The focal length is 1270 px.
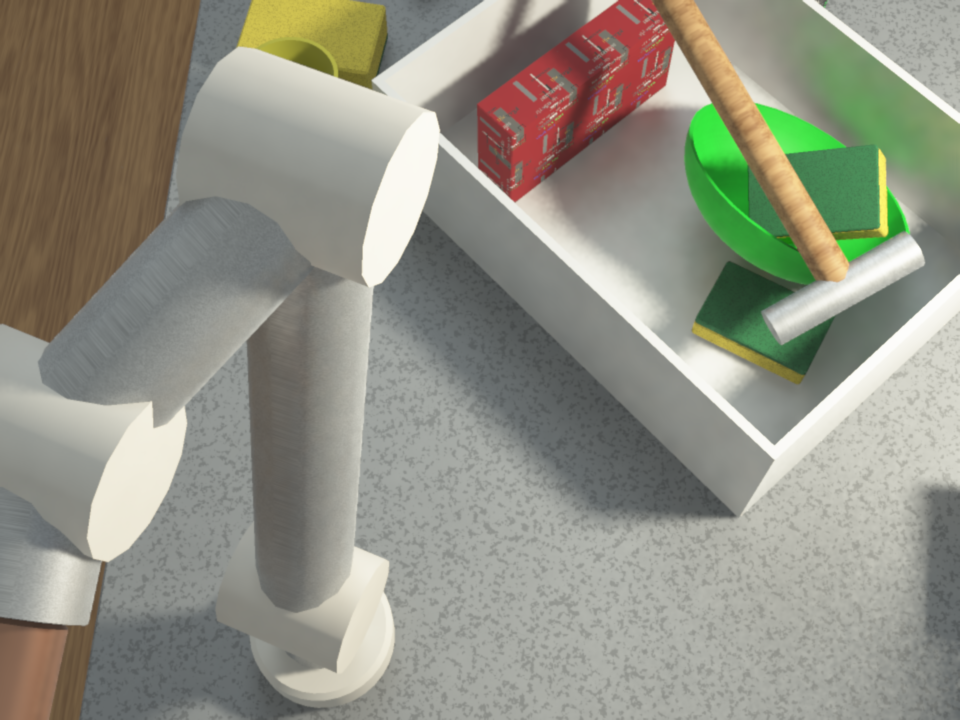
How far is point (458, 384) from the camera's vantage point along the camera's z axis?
0.963 meters

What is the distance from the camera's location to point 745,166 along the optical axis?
1024 millimetres

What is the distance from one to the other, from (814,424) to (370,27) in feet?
1.638

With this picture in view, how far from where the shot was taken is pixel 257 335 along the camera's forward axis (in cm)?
55.7

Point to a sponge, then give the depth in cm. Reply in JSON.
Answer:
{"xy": [747, 328], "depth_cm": 95.4}

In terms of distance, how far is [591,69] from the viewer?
967 mm

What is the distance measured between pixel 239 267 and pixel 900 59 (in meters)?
0.794

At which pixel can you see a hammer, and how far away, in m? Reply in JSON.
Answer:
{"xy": [785, 191], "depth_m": 0.866}

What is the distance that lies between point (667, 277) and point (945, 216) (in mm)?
224

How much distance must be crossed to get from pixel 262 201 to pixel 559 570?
49.3 centimetres

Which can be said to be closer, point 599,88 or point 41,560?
point 41,560

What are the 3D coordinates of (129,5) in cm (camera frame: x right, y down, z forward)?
(-60.0, -60.7, 217.2)

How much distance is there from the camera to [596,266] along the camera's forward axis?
1.003 metres

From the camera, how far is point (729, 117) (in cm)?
87.4

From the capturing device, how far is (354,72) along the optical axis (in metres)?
1.038

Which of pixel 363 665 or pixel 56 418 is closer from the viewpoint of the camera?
pixel 56 418

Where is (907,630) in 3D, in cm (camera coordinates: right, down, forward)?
(29.8, 18.9, 88.6)

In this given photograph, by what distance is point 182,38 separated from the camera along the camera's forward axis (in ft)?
7.030

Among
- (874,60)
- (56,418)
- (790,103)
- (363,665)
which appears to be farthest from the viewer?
(790,103)
